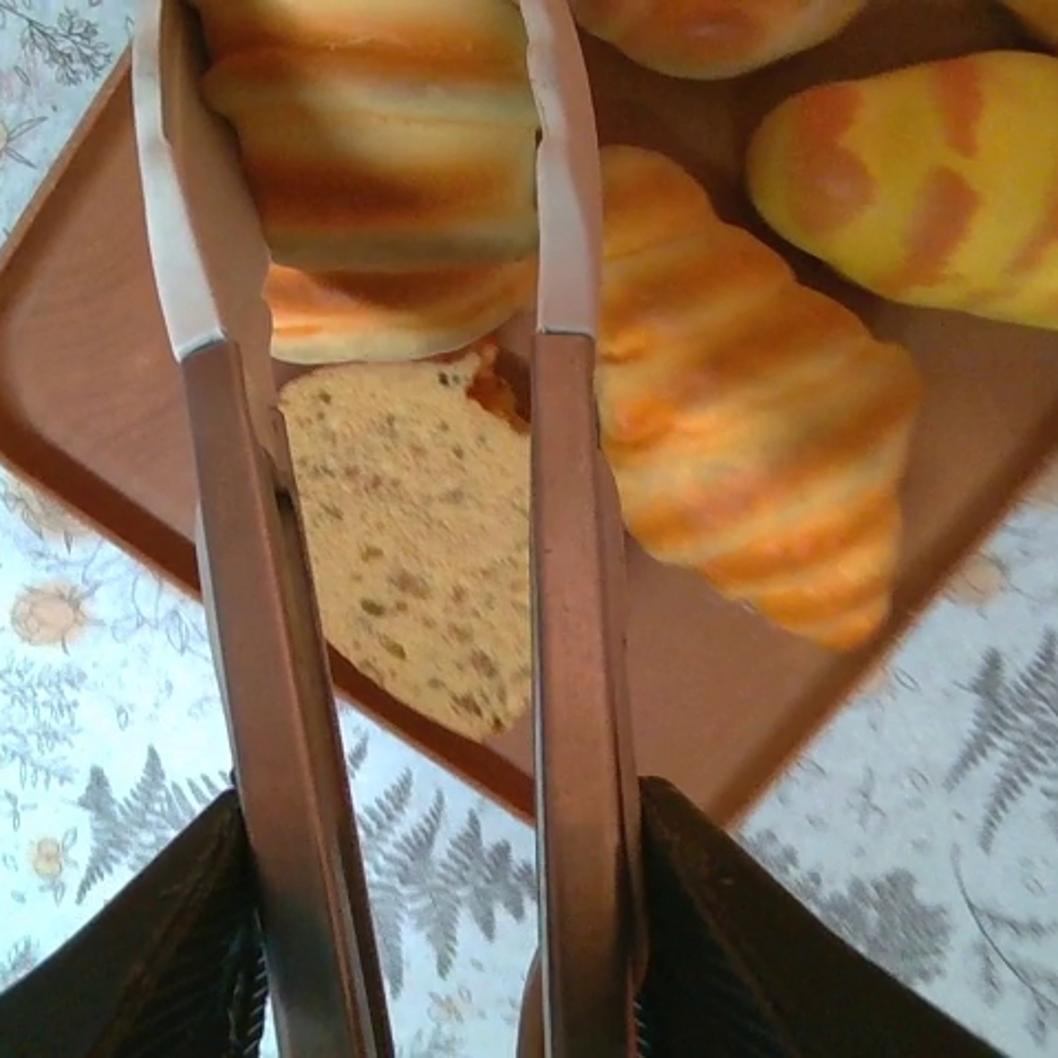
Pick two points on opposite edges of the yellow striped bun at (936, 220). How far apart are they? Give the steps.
Real size ≈ 5.9 cm
Edge pixels: (936, 60), (936, 307)
Size in pixels = 307 − 60 = 247 px
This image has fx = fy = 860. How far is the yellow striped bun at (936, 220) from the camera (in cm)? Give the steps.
Distance from the camera = focal length × real size / size in pixels = 860 × 5.9 / 247 = 20.5 cm
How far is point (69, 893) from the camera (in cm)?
27.7
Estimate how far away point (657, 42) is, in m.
0.210
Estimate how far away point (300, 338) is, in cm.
14.0
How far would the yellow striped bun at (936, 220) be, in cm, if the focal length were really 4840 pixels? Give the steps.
Distance from the camera = focal length × real size / size in pixels = 4840 × 5.9 / 247 = 115.6 cm
